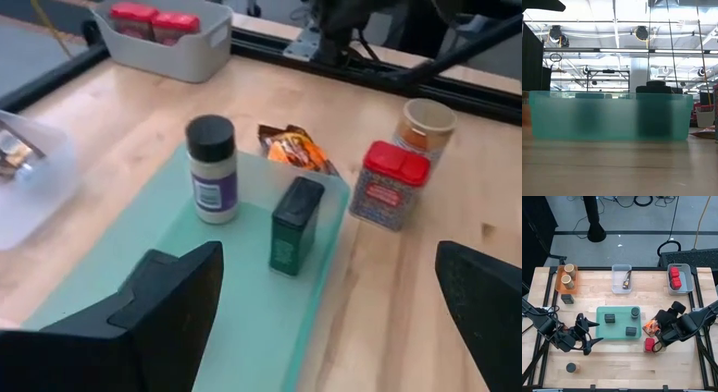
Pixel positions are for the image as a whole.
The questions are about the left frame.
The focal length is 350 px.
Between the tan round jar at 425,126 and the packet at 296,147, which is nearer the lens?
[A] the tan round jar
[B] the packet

[A]

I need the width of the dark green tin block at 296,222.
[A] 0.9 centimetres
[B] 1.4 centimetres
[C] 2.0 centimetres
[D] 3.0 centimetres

[D]

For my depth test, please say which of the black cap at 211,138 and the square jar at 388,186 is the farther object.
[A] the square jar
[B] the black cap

[A]

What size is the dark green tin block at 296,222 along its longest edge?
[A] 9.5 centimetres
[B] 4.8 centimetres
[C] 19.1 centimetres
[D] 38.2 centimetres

[A]

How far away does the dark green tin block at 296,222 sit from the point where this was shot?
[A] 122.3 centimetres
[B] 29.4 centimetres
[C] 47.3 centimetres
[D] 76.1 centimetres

[B]

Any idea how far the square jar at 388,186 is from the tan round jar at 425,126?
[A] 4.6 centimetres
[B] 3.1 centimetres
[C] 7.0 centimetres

[C]

